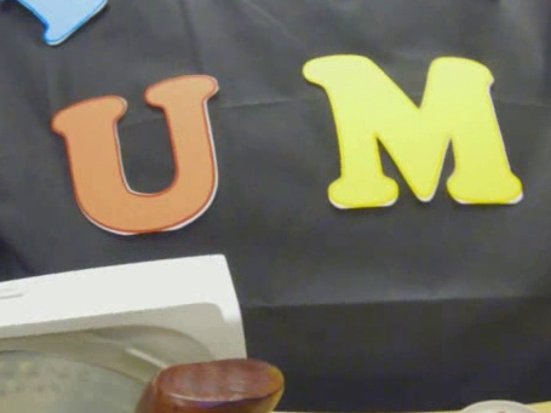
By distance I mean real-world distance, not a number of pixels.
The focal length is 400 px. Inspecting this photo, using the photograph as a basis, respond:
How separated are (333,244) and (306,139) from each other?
0.20m

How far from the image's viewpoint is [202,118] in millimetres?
645

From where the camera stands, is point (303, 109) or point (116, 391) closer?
point (116, 391)

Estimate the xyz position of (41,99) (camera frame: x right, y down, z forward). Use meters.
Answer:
(-0.397, -0.250, 0.604)

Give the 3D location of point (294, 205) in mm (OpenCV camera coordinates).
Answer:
(32, -3, 647)

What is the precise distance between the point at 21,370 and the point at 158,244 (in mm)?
515

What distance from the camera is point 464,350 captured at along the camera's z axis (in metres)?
0.62

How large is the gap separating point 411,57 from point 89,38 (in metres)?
0.58

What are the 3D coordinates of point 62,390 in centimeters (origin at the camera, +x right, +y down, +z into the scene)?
(-10.3, 10.2, 15.1)

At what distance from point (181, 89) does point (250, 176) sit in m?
0.21

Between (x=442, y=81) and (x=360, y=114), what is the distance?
19.8cm

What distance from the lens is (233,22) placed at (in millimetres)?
648

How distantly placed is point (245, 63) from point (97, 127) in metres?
0.29

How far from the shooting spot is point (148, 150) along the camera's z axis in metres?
0.64

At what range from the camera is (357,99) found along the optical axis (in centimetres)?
65.4

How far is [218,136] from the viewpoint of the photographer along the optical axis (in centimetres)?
65.0

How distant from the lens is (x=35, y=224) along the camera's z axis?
0.60 m

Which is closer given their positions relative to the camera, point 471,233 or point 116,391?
point 116,391

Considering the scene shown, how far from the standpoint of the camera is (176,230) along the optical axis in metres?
0.65

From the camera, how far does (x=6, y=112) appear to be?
590mm
